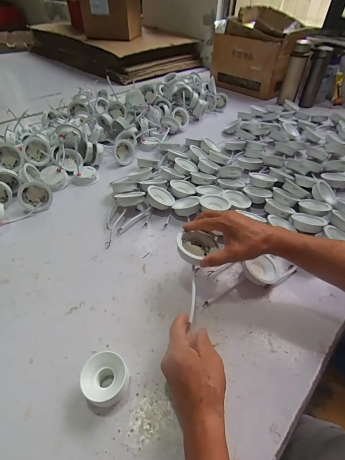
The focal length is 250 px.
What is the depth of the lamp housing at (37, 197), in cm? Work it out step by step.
Edges: (17, 197), (52, 197)
Physical size ≈ 8.6 cm
Size in the image = 52 − 17 = 35 px
Distance = focal length × physical size ÷ size in the image = 250 × 8.6 ÷ 35 = 61.4 cm
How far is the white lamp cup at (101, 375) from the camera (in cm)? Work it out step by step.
Edges: (104, 350), (104, 407)
Physical size ≈ 7.5 cm
Size in the image = 407 − 350 = 57 px
Distance = focal length × physical size ÷ size in the image = 250 × 7.5 ÷ 57 = 32.9 cm
